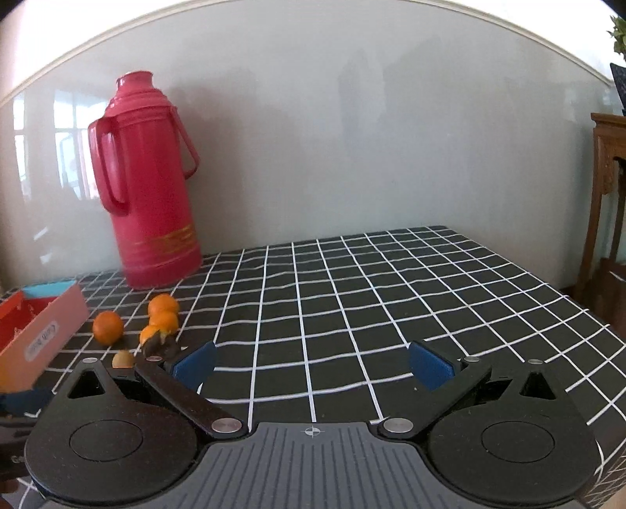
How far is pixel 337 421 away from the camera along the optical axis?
0.589 feet

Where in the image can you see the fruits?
[162, 325]

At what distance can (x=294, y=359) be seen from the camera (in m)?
0.25

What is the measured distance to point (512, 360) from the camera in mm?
197

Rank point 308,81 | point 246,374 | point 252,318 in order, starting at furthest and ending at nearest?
point 308,81 > point 252,318 > point 246,374

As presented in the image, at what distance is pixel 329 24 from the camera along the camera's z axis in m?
0.41

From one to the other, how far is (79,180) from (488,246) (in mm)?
944

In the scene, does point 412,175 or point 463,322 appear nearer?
point 463,322

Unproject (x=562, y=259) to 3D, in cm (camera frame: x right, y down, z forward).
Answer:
(77.4, -3.1, 65.3)

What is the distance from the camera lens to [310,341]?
0.27 metres

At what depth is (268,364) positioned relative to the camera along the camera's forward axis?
0.24 m

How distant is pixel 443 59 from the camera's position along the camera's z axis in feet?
1.49

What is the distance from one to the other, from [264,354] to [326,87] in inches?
18.44

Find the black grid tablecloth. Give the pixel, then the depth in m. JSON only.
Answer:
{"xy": [391, 297], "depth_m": 0.328}

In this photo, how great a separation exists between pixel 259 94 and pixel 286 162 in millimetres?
142

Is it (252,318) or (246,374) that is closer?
(246,374)

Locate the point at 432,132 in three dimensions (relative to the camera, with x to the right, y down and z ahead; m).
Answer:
(0.246, -0.278, 0.510)

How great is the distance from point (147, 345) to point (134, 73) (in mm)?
410

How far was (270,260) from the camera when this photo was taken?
47.0 centimetres
